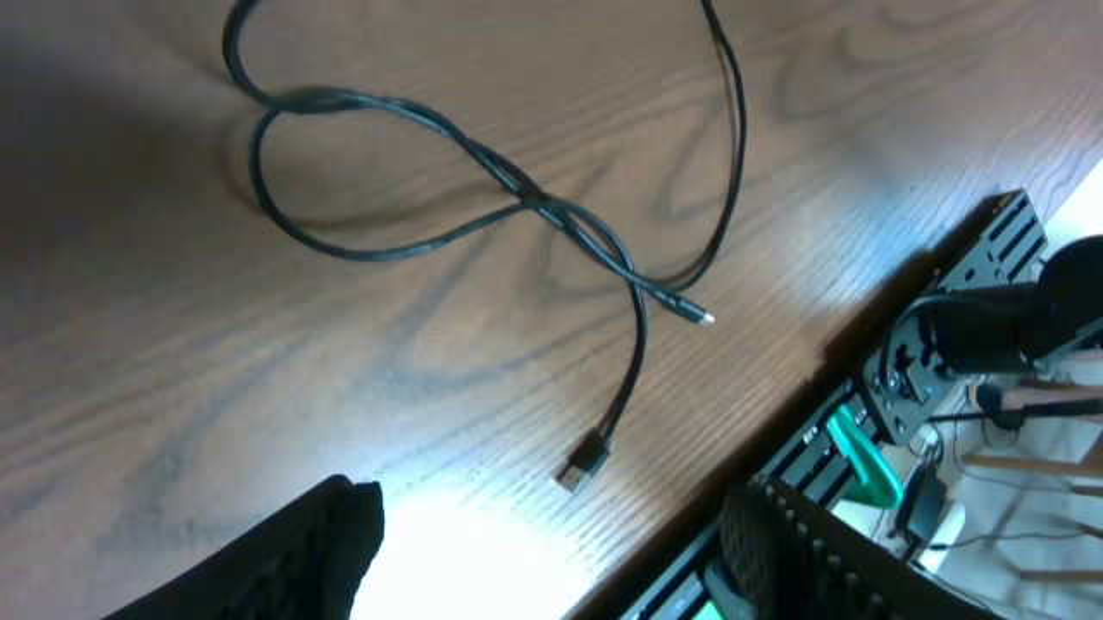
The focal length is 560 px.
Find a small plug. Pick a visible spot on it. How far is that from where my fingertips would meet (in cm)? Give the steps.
Where the fingertips would meet: at (550, 508), depth: about 9.5 cm
Small plug: at (588, 457), depth: about 30.8 cm
Forward = object depth - fingertip depth = 30.8 - 9.5 = 21.3 cm
Right of the fingertips: about 1.9 cm
Down from the fingertips: about 4.7 cm
Total distance = sqrt(forward^2 + right^2 + down^2) = sqrt(21.3^2 + 1.9^2 + 4.7^2) = 21.9 cm
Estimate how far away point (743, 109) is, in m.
0.393
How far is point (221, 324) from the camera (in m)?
0.243
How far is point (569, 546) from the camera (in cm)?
30.1
